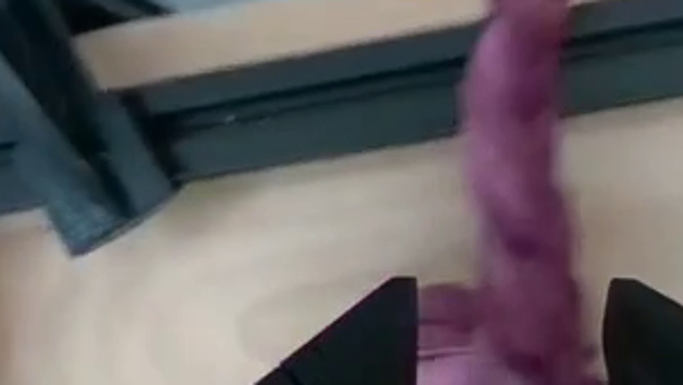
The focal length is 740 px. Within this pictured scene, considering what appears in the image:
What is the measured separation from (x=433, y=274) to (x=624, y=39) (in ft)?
0.207

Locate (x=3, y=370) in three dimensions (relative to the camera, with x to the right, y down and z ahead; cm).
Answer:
(-7.6, 4.0, 17.8)

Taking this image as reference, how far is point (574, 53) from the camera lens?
14.2 centimetres

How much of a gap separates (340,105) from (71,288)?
0.086m

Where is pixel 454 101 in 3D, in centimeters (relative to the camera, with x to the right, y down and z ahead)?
(2.1, -1.6, 13.2)

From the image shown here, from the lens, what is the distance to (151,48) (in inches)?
5.92

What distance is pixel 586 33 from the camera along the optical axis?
0.454ft

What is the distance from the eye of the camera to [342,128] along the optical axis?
0.137m

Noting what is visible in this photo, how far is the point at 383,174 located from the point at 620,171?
0.051 metres

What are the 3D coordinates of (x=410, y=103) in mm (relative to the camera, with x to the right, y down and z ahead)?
(13, -16, 134)

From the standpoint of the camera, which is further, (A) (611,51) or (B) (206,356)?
(B) (206,356)

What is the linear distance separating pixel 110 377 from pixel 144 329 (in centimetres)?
1.4

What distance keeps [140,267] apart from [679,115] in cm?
12.5

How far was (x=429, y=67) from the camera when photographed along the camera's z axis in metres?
0.132

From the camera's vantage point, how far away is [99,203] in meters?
0.131

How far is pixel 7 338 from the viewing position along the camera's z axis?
18.2 centimetres

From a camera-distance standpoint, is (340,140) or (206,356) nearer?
(340,140)

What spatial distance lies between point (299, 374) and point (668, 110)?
10.8cm

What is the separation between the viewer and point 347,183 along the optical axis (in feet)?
0.545

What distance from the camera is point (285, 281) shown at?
0.555 feet
